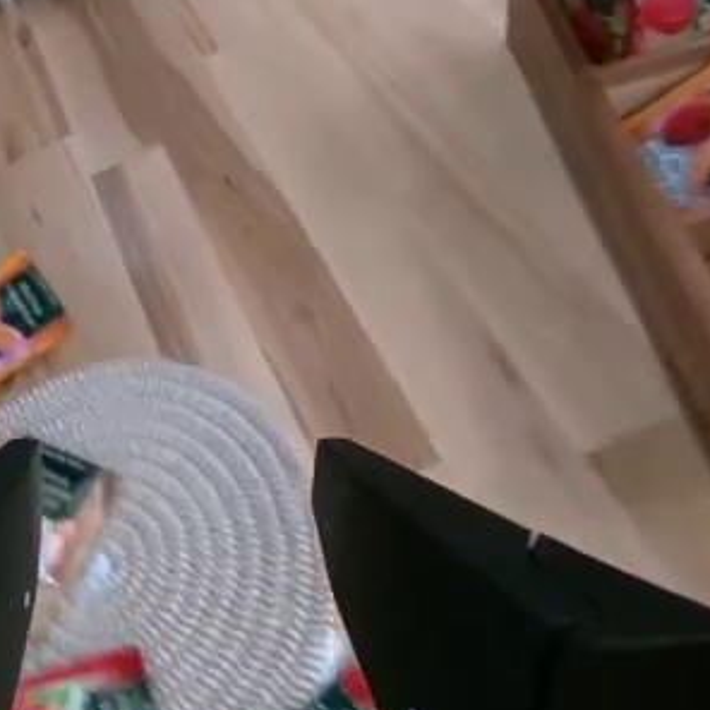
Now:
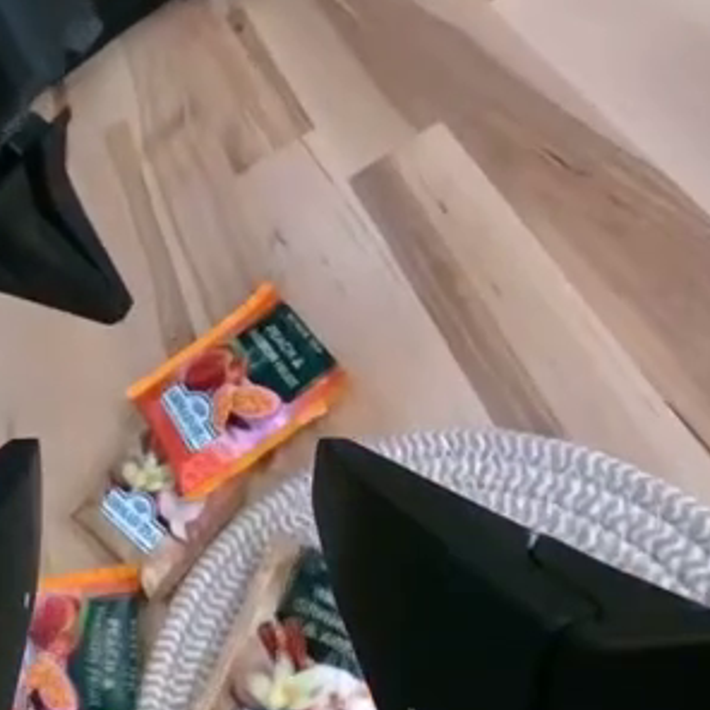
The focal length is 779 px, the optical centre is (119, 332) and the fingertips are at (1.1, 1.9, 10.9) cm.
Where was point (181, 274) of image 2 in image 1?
out of view
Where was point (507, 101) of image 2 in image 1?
[205, 136]
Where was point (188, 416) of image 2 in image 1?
out of view
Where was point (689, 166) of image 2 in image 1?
[298, 194]
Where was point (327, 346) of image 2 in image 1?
[60, 299]
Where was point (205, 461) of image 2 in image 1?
out of view
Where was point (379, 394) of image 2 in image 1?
[91, 335]
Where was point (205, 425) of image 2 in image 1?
out of view
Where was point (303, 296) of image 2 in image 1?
[48, 261]
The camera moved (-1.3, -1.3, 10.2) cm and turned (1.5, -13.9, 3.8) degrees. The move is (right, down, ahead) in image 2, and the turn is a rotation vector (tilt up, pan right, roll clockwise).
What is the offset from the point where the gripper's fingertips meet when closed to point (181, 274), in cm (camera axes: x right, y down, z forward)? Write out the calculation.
Same point in image 1: out of view, so can't triangulate
Depth ≈ 36.5 cm
Right of the camera = (x - centre x) × depth / focal length = (181 - 119) × 36.5 / 779 = 2.9 cm
Down from the camera = (y - centre y) × depth / focal length = (274 - 332) × 36.5 / 779 = -2.7 cm
Offset = (right, down, depth) - fingertips = (2.9, -2.7, 36.5) - (1.1, 1.9, 10.9) = (1.8, -4.6, 25.6) cm
Would the fingertips close on that exact spot? no
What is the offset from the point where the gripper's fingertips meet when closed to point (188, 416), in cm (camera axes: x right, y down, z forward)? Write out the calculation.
Same point in image 1: out of view, so can't triangulate
Depth ≈ 31.0 cm
Right of the camera = (x - centre x) × depth / focal length = (188 - 119) × 31.0 / 779 = 2.7 cm
Down from the camera = (y - centre y) × depth / focal length = (416 - 332) × 31.0 / 779 = 3.3 cm
Offset = (right, down, depth) - fingertips = (2.7, 3.3, 31.0) - (1.1, 1.9, 10.9) = (1.6, 1.4, 20.1) cm
Would the fingertips close on that exact spot? no
